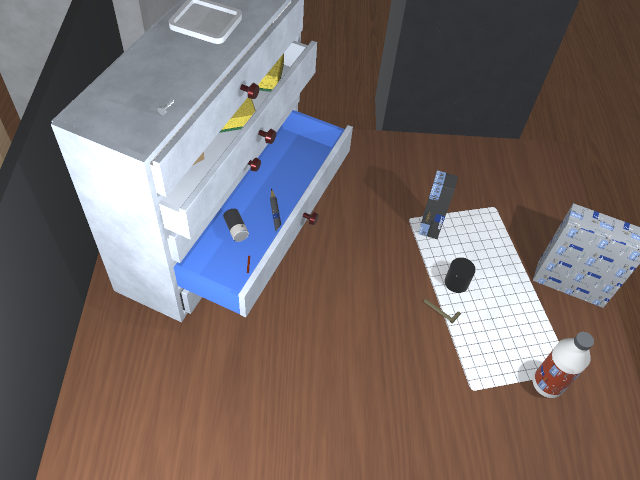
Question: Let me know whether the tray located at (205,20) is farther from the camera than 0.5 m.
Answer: yes

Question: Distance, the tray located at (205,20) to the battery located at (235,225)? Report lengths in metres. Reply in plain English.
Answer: The estimated distance from the battery located at (235,225) to the tray located at (205,20) is 0.4 m.

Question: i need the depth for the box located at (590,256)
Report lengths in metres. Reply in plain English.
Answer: The depth of the box located at (590,256) is 1.3 m.

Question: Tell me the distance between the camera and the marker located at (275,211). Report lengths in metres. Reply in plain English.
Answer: The marker located at (275,211) sits 1.3 m from the camera.

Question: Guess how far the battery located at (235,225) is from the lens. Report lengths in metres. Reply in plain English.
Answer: Along the camera's viewing axis, the battery located at (235,225) is 1.3 m out.

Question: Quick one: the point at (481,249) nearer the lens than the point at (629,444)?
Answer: no

